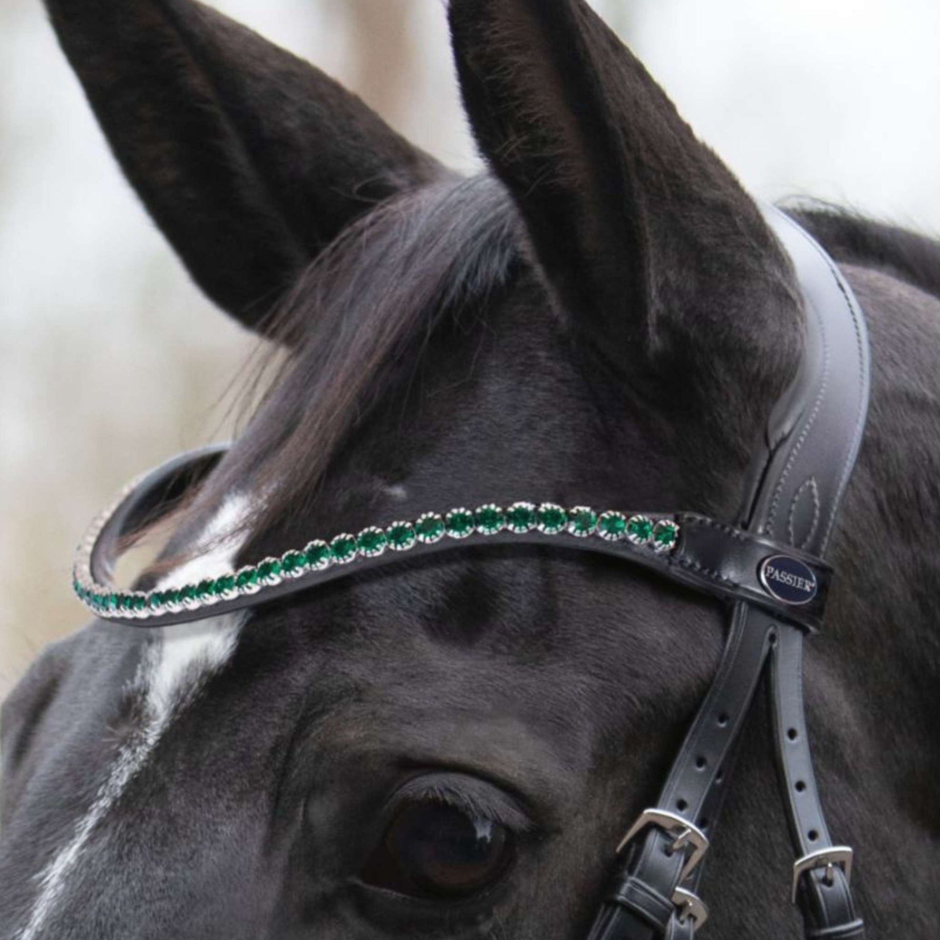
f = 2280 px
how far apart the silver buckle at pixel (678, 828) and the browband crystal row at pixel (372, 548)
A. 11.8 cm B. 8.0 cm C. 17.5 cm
A. 11.8 cm
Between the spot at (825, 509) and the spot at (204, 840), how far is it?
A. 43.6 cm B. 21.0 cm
B. 21.0 cm
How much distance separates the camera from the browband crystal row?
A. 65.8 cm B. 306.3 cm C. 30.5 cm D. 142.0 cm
A. 65.8 cm
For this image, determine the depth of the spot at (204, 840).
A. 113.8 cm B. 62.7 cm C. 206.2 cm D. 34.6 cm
B. 62.7 cm
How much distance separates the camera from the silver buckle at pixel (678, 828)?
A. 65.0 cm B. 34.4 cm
A. 65.0 cm
